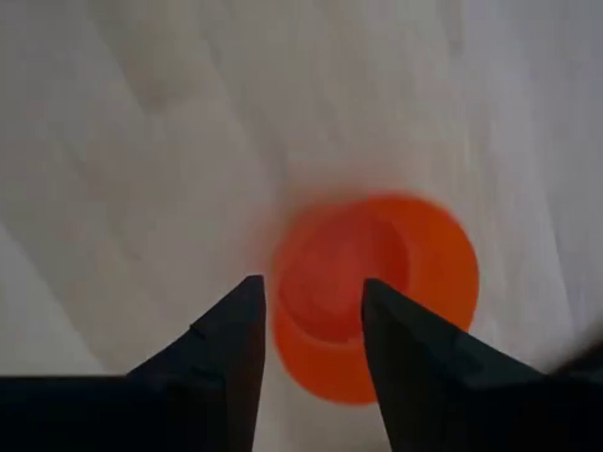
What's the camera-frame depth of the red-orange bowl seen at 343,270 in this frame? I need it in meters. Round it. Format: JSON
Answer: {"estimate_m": 0.26}
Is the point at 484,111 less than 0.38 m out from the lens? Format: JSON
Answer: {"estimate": true}
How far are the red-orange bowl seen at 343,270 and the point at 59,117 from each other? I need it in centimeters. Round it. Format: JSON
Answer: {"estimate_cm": 18}
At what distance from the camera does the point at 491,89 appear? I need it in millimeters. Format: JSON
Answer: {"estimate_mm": 266}
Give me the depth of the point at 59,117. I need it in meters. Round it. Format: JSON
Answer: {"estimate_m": 0.19}
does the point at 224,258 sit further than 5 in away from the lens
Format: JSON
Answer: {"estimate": true}
